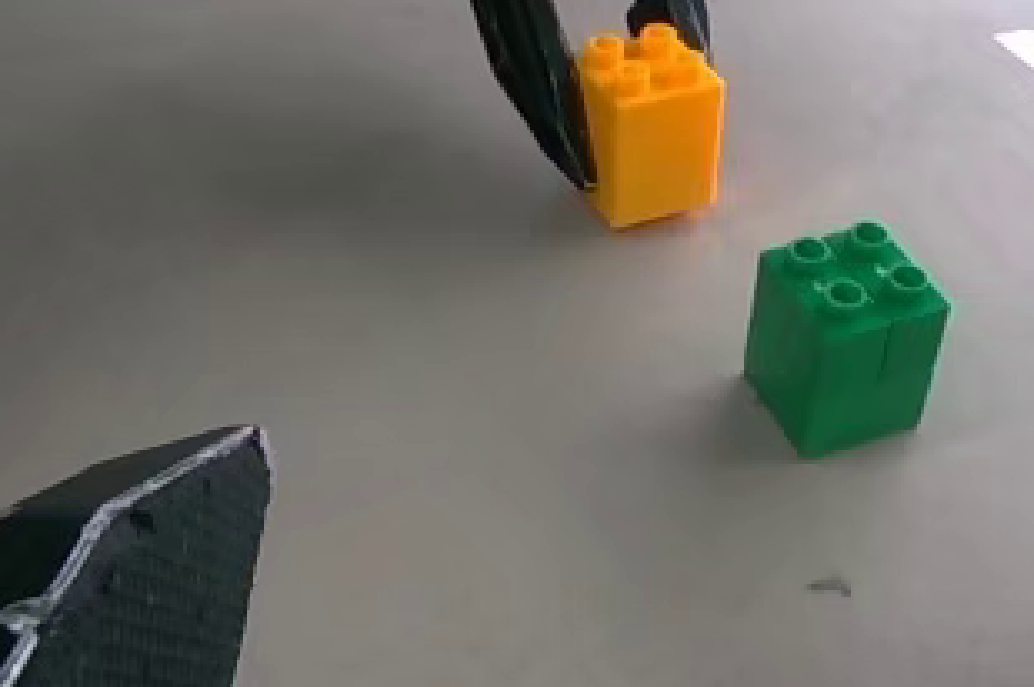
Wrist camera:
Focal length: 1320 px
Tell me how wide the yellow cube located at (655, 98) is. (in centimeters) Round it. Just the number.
3
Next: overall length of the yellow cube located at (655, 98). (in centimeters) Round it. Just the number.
5
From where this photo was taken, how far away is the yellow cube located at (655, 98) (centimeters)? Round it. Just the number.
33
